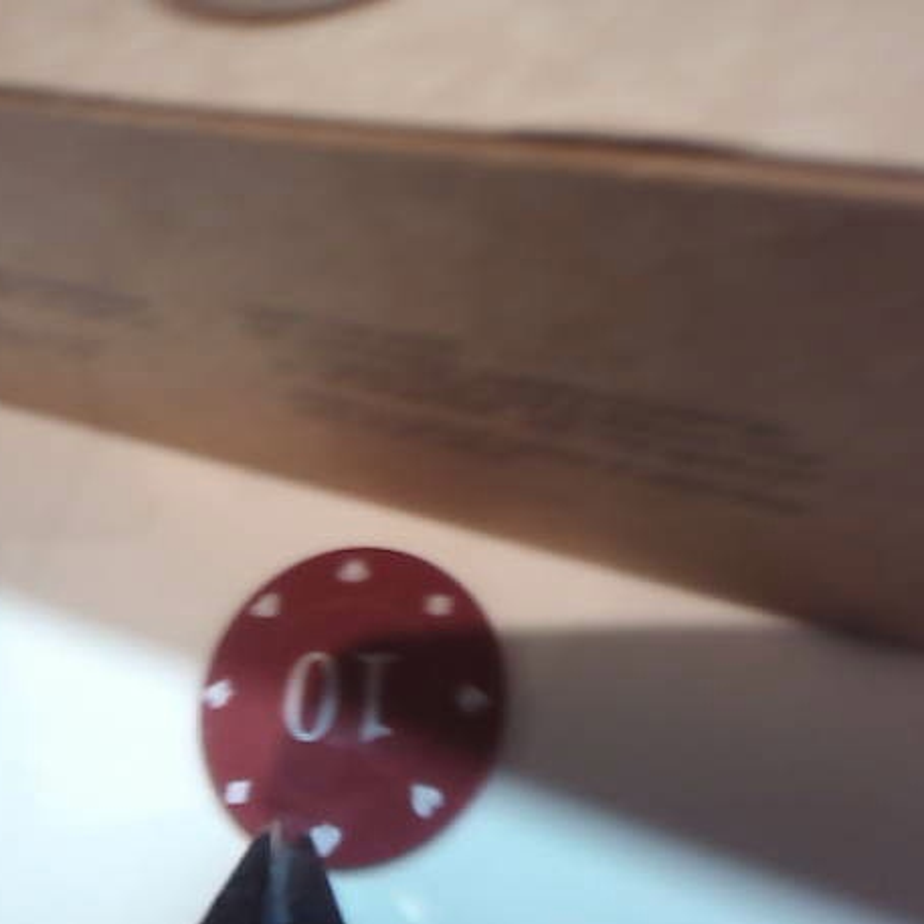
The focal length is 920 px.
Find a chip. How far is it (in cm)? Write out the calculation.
Location: (352, 704)
Edges: (217, 647), (494, 762)
Size in the image = sqrt((494 - 217)^2 + (762 - 647)^2) = 300 px
True size ≈ 3.8 cm
Distance = focal length * true size / size in the image = 920 * 3.8 / 300 = 11.7 cm
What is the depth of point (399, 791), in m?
0.11
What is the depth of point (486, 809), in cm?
10.3
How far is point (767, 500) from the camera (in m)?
0.08
